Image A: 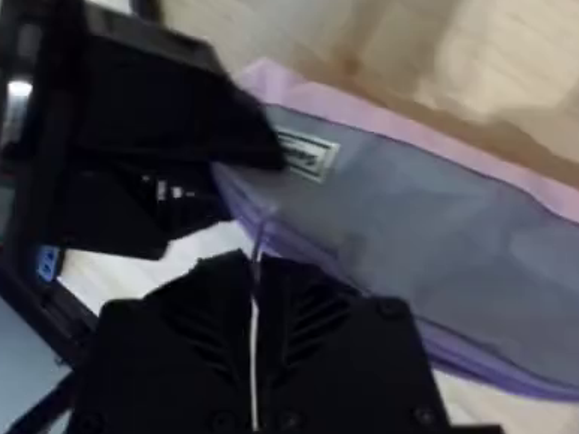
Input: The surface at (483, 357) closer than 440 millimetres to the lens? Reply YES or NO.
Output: YES.
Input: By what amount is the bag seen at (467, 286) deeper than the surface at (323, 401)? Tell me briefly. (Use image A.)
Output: Around 100 millimetres deeper.
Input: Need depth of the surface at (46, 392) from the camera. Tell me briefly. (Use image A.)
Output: Estimated at 2445 millimetres.
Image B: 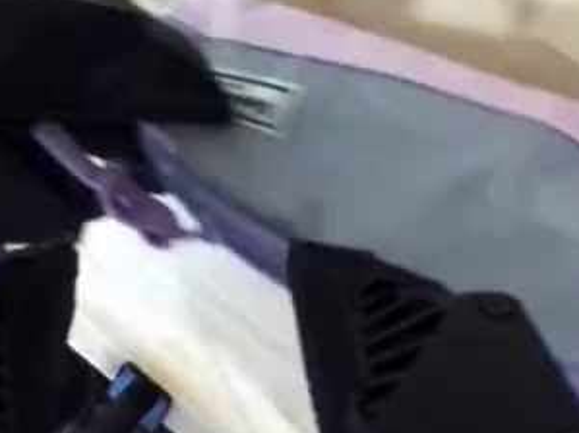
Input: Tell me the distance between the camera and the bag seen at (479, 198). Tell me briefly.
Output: Estimated at 235 millimetres.
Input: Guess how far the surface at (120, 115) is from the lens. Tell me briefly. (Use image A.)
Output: Close to 185 millimetres.
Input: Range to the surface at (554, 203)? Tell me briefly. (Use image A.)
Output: It's about 247 millimetres away.
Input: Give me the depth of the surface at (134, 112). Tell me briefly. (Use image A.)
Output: 187 millimetres.
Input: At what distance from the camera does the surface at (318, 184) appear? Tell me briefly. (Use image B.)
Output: That's 240 millimetres.
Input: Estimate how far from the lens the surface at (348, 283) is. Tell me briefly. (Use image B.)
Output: I'd say 165 millimetres.
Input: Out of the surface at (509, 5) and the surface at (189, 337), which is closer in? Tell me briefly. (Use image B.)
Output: The surface at (509, 5) is the nearer one.
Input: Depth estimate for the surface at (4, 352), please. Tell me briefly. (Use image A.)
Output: Its depth is about 2422 millimetres.
